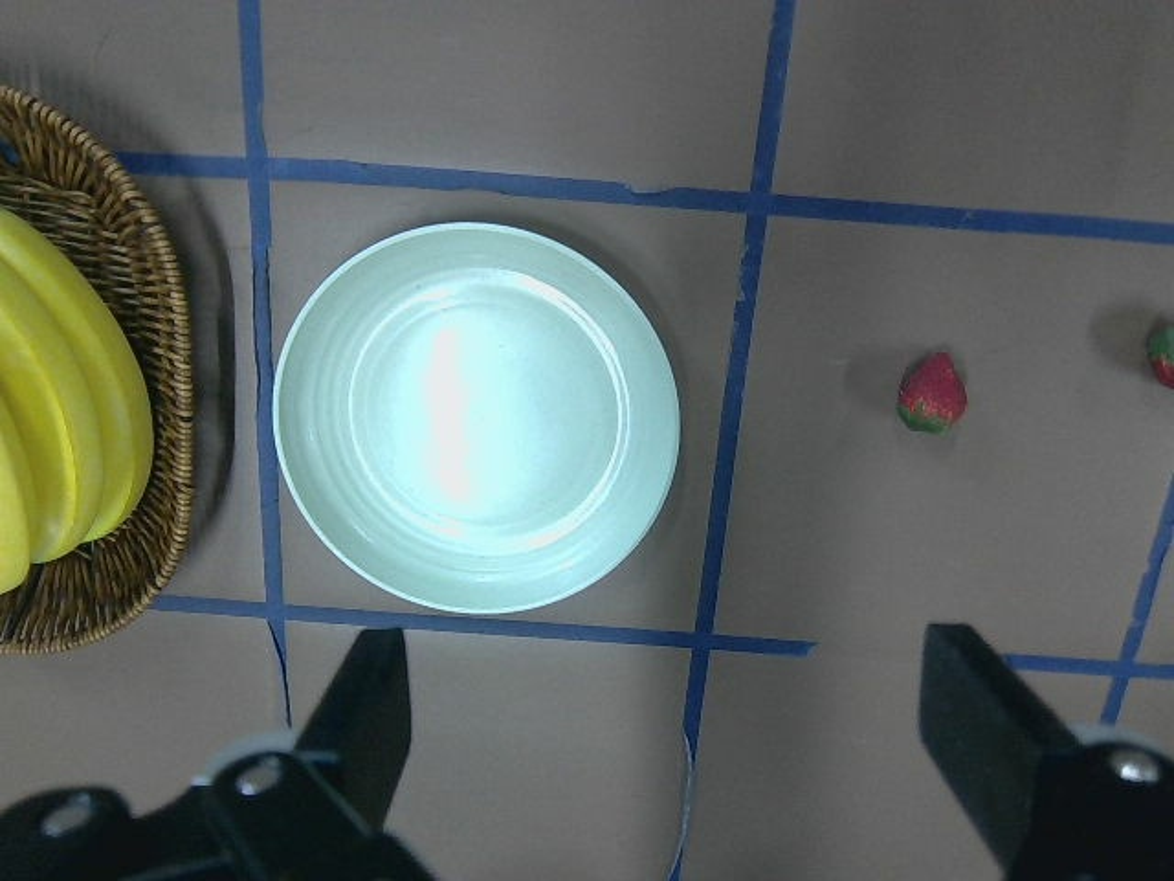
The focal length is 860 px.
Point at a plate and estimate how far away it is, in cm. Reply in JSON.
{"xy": [479, 417], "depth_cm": 43.2}
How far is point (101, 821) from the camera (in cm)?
9.2
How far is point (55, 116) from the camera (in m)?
0.367
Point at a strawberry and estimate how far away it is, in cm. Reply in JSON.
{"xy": [930, 399], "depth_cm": 40.6}
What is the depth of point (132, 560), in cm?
44.1
